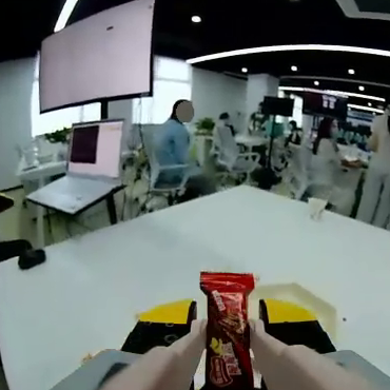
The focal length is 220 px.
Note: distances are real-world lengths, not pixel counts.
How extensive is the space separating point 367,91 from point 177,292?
6.918m

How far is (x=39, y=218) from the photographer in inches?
74.96

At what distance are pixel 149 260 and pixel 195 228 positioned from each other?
217 mm

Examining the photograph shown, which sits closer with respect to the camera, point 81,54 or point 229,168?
point 81,54

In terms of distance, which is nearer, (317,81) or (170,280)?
(170,280)

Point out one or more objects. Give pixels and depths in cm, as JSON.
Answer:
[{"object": "red snack packet", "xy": [228, 341], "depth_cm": 9.7}]

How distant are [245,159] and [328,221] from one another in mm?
2149

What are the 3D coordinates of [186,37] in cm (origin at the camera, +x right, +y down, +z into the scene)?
(-30.0, -336.2, 392.5)

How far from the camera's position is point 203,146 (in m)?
3.724

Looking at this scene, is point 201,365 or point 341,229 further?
point 341,229

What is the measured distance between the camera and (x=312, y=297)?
1.223 ft

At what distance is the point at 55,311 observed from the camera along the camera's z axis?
1.181ft

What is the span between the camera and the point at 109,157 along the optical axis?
802 mm

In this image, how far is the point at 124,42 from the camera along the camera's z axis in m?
0.567

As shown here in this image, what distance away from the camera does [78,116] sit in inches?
153.53

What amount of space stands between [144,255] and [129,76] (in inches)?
21.11

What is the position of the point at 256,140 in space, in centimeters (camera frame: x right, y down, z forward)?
(105.2, -94.8, 368.4)

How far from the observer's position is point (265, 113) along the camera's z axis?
3.671 metres
